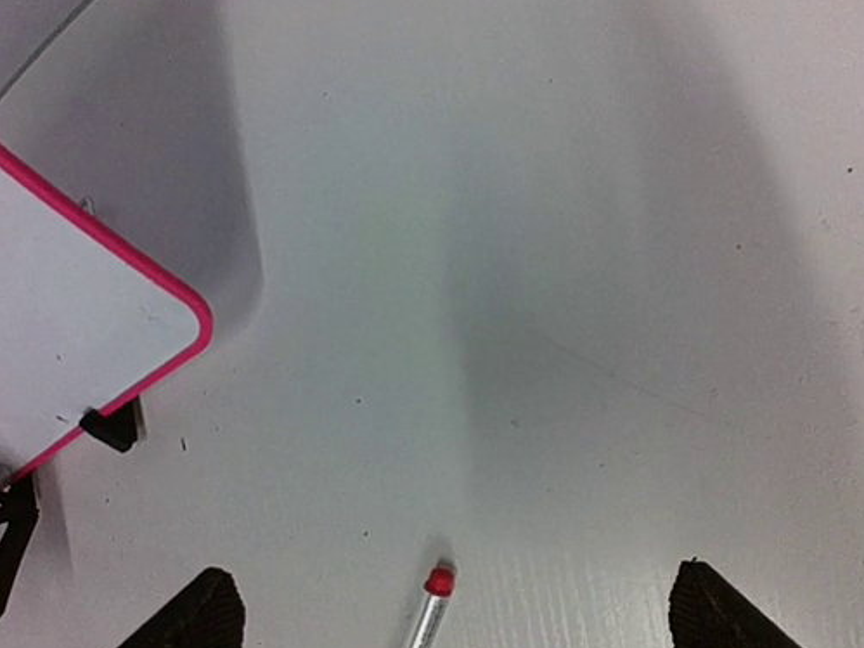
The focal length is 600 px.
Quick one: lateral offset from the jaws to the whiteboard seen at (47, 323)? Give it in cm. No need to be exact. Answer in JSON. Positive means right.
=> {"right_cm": -18}
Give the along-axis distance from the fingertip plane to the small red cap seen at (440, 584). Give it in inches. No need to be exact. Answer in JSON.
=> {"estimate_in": 3}
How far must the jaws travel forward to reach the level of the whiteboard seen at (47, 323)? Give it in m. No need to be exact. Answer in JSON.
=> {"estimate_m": 0.13}
